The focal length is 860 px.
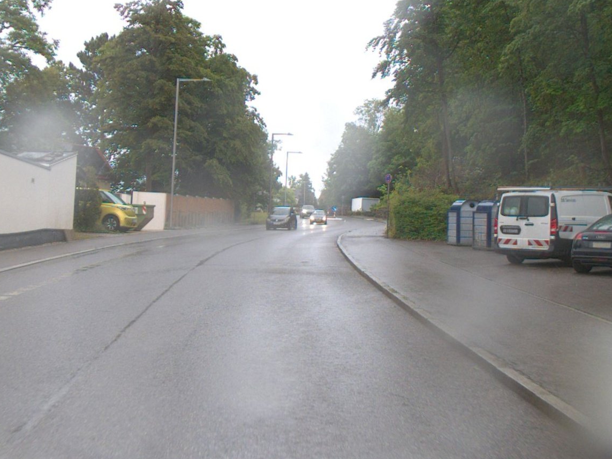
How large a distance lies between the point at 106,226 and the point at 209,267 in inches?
727

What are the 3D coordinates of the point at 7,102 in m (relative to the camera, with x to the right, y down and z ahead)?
(-16.76, -6.79, 47.40)

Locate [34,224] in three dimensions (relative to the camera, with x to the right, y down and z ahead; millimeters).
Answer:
(-7976, -130, 24952)

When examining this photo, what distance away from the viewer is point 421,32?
140 feet

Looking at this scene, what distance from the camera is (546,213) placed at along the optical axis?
21684 mm

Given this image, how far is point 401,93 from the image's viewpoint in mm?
43317

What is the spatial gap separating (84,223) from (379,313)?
2639 cm

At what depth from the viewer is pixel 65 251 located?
23495 millimetres

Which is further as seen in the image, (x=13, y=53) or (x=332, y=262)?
(x=13, y=53)

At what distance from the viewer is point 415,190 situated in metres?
44.0

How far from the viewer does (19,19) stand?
46976 mm

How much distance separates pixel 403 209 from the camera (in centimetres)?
3928

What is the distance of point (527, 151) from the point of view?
4240 cm

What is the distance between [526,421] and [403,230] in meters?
33.3

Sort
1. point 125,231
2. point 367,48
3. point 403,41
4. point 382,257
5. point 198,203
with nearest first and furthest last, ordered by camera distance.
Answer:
1. point 382,257
2. point 125,231
3. point 403,41
4. point 367,48
5. point 198,203

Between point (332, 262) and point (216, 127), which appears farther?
point (216, 127)

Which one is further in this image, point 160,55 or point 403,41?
point 160,55

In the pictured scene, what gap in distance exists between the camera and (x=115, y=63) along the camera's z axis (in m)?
61.1

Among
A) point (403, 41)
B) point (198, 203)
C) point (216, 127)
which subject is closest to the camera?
point (403, 41)

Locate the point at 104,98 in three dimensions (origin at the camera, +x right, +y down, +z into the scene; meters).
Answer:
(-16.74, -10.36, 70.61)

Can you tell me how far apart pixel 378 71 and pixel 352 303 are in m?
33.0

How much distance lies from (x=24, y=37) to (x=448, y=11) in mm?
22163

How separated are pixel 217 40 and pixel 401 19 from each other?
25.2 meters
